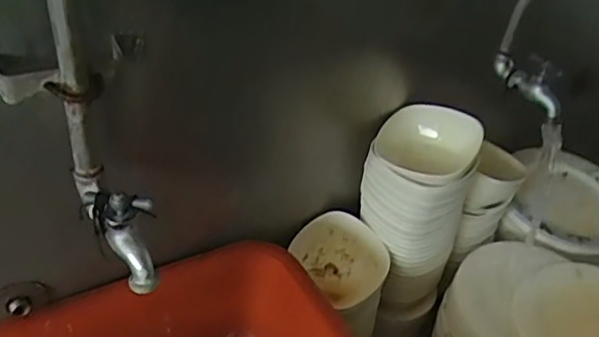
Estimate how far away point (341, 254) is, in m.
0.834
